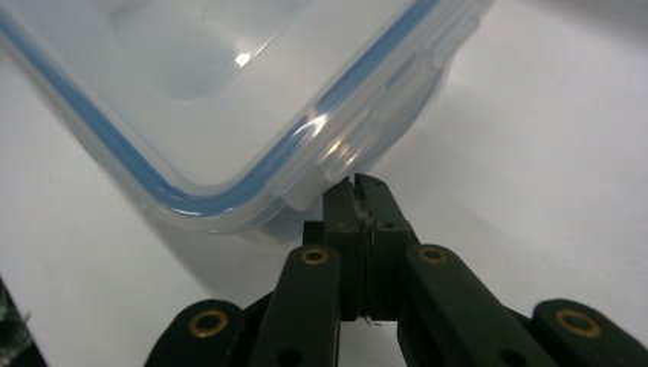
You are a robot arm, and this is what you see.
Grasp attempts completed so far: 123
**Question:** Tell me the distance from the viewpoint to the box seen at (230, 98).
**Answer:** The depth is 16.8 cm.

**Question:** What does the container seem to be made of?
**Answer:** It seems to be made of clear plastic.

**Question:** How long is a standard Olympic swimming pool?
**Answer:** A standard Olympic swimming pool is 50 metres long.

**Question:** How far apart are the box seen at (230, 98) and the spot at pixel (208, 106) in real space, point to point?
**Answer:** Somewhere around 1.2 cm.

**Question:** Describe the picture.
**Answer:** A black gripper with closed jaws is next to the corner of a clear container with a blue seal, on a white surface.

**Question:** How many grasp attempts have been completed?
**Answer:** 123 grasp attempts have been completed.

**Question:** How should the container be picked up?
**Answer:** Grip it gently but firmly by its sides, as the smooth surface could slip.

